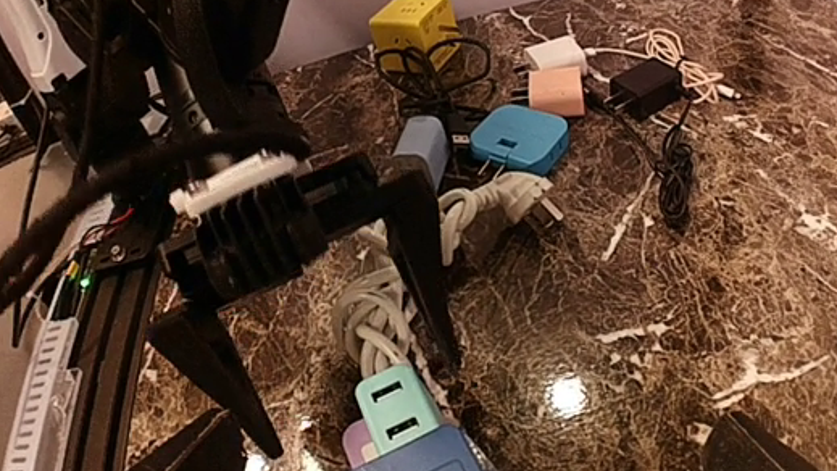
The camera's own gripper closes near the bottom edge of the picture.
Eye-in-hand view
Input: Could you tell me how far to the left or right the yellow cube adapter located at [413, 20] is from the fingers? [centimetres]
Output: Approximately 5.7 cm to the left.
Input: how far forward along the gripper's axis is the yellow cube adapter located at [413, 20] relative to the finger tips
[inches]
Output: Around 17.1 in forward.
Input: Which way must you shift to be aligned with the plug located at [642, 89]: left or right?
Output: Should be right.
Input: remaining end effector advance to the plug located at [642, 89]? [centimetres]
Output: Still 32.6 cm.
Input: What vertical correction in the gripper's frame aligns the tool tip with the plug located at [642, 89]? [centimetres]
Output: Shift 3.0 cm down.
